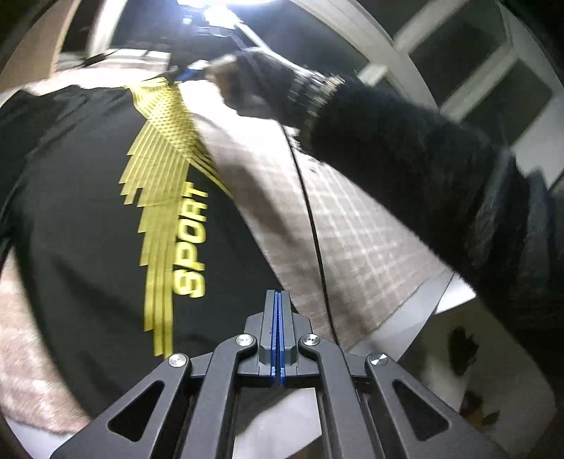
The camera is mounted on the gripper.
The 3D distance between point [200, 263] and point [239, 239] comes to 5.6 centimetres.
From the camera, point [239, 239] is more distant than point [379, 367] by 17.3 centimetres.
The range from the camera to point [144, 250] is 16.7 centimetres.
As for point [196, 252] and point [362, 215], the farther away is point [362, 215].
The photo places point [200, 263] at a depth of 19.4 centimetres.
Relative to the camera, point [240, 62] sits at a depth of 20.4 centimetres.
